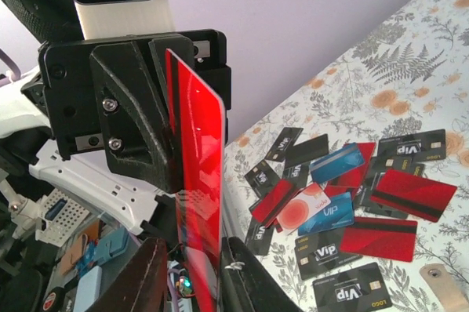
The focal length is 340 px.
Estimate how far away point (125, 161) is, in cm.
15.8
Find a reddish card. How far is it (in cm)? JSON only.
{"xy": [376, 237], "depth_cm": 42.1}
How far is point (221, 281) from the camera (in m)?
0.087
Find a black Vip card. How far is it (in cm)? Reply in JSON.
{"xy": [351, 293], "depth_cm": 39.7}
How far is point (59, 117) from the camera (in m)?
0.177
